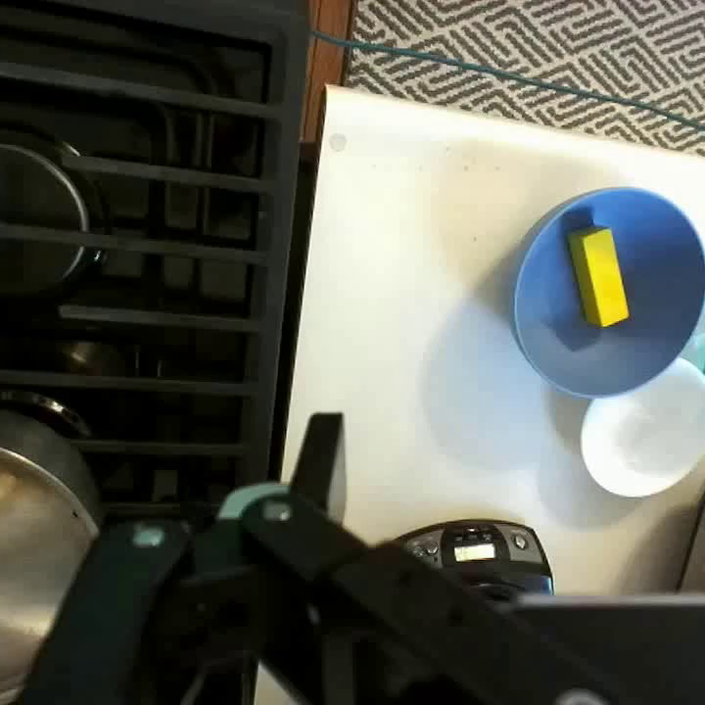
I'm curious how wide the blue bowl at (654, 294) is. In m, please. 0.144 metres.
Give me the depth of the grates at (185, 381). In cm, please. 52.7 centimetres.
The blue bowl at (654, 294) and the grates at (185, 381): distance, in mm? 370 millimetres.
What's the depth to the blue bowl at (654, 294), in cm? 57.4 centimetres.
